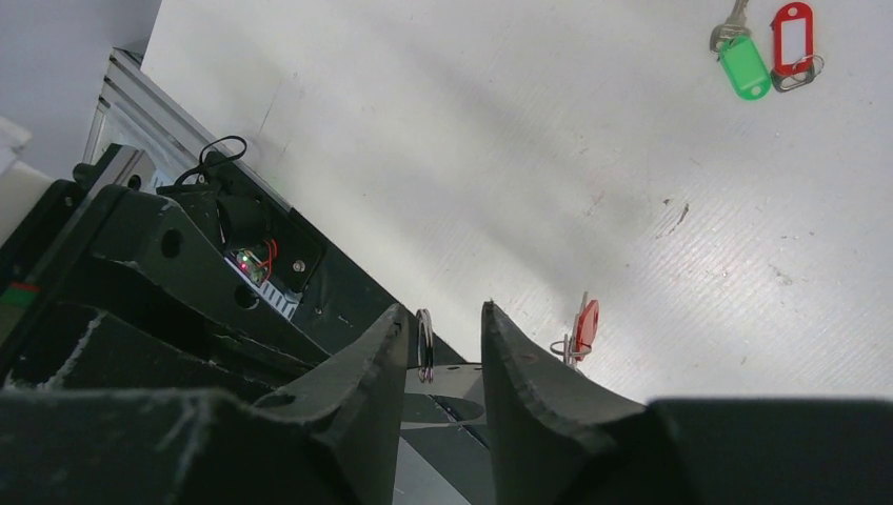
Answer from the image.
Hand placement for shoving the green-tagged key seen at (739, 55) toward the gripper: left or right side of it, from the camera's view?
Answer: Right
If you were moving the red tag seen at (792, 23) instead, would you move it right or left, as the camera sees it, to put it dead centre?
Answer: Left
